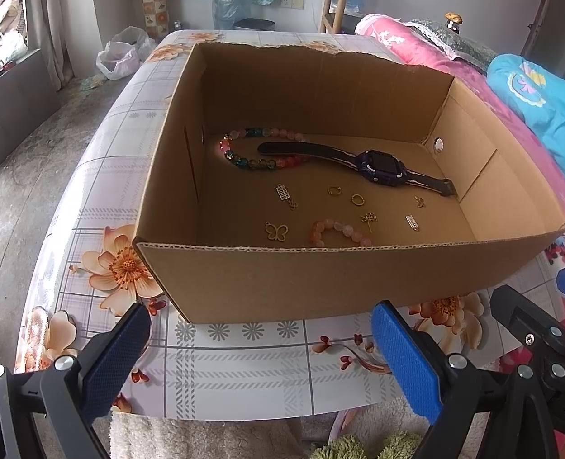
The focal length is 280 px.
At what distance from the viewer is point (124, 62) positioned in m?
1.158

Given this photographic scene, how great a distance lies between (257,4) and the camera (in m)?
1.497

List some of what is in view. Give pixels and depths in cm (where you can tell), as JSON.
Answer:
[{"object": "dark purple watch", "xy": [377, 165], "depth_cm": 27.9}, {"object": "table", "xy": [250, 375], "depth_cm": 17.1}, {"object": "open cardboard box", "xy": [268, 276], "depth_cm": 12.0}, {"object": "butterfly charm", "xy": [275, 230], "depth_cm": 23.6}, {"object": "pink bead bracelet", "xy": [334, 230]}, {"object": "coloured bead bracelet", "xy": [255, 153]}]

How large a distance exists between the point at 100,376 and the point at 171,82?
17.09 inches

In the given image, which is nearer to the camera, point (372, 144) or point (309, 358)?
point (309, 358)

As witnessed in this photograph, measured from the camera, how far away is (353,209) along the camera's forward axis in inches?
10.27

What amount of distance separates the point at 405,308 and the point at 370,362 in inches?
2.24

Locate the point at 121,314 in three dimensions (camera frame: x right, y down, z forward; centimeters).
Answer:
(-12.0, 6.4, 17.7)

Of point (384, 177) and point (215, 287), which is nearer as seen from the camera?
point (215, 287)

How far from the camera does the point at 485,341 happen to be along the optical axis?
7.79 inches

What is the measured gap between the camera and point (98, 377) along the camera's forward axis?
61mm

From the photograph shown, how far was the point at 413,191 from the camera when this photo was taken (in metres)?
0.286

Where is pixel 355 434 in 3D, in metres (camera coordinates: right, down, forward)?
(0.088, 0.232, 0.245)

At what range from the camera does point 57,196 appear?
0.774 meters

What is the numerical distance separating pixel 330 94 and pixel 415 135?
0.142 meters

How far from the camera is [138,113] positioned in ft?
1.034

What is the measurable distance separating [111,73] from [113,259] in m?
1.552

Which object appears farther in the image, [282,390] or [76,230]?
[76,230]
